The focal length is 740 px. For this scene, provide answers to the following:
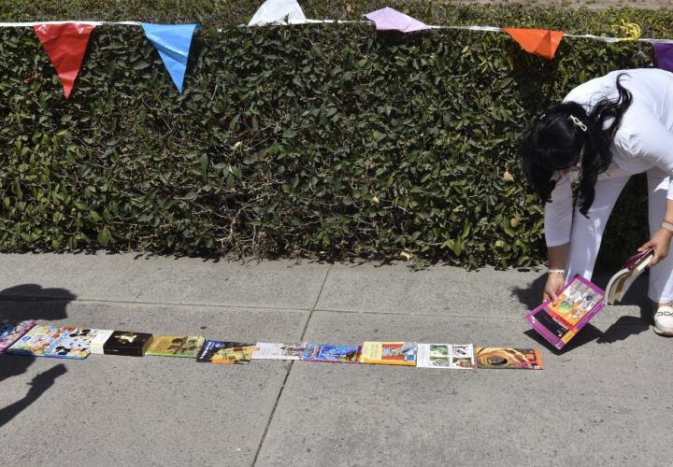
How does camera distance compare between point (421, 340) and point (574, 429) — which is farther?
point (421, 340)

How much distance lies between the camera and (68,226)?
5.51 m

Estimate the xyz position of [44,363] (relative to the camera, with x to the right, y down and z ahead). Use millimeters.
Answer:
(-1641, 733, 4160)

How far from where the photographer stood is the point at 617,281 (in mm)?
3822

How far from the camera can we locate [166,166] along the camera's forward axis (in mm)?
5211

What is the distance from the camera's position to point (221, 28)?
4.89 metres

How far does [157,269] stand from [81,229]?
28.8 inches

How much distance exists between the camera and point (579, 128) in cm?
350

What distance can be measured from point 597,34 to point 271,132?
218cm

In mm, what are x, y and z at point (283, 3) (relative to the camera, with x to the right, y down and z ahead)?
(-351, -1533, 4926)

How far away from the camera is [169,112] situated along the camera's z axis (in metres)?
5.10

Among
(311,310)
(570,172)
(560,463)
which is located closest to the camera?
(560,463)

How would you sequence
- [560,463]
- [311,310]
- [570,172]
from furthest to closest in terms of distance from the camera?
[311,310], [570,172], [560,463]

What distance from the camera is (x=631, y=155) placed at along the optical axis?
3.62 meters

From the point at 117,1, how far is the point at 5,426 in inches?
142

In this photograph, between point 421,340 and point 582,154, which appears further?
point 421,340

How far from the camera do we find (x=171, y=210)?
17.5ft

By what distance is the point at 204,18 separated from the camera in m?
5.07

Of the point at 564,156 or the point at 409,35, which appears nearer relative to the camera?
the point at 564,156

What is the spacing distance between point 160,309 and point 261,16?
2021 millimetres

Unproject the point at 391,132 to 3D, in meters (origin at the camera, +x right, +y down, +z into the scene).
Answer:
(0.36, -0.66, 4.85)

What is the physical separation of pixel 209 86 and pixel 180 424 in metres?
2.40

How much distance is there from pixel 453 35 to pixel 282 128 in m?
1.27
